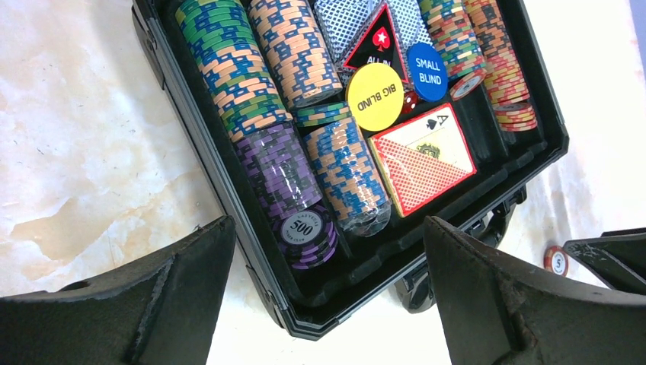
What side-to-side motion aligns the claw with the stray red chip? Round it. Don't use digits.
Right by twenty-six centimetres

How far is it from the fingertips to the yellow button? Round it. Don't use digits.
Thirteen centimetres

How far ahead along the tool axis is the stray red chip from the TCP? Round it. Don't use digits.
Nine centimetres

